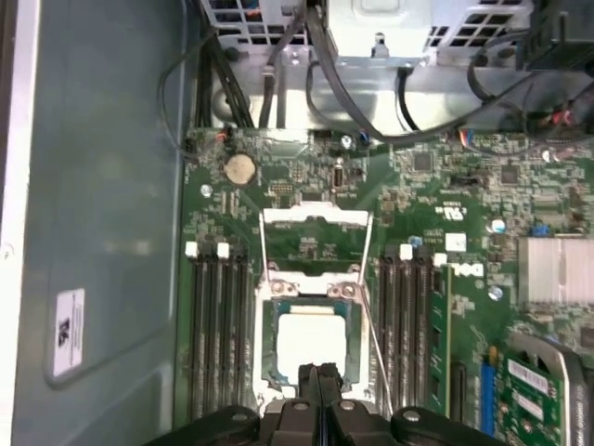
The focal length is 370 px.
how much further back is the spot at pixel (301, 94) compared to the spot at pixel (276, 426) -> 0.173 metres
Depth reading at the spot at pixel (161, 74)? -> 0.217 metres
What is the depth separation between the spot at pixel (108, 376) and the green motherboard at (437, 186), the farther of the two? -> 0.079 metres
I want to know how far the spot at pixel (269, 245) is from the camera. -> 0.248 metres
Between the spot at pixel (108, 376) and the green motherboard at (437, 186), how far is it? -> 0.220 metres
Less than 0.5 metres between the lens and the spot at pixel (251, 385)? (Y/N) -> Y
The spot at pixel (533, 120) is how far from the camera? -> 0.244 metres
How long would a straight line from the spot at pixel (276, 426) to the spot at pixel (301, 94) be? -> 0.228 metres
